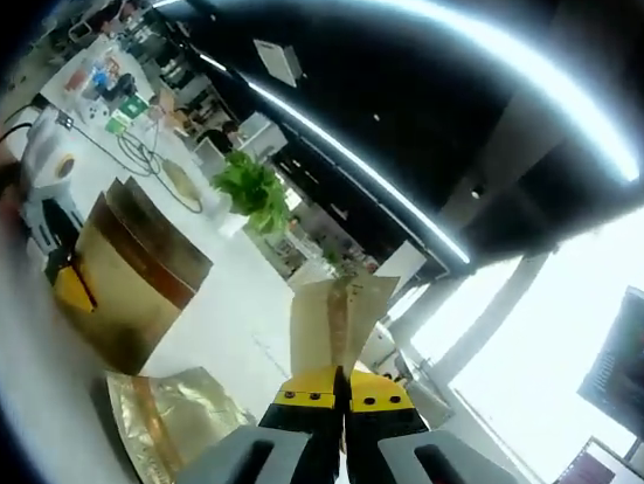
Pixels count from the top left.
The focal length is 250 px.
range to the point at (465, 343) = 2.25 meters
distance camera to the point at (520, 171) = 1.89 meters
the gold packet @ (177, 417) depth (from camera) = 0.17 meters
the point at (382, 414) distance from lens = 0.07 meters
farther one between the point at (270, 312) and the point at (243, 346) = the point at (270, 312)
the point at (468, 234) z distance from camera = 3.71 meters
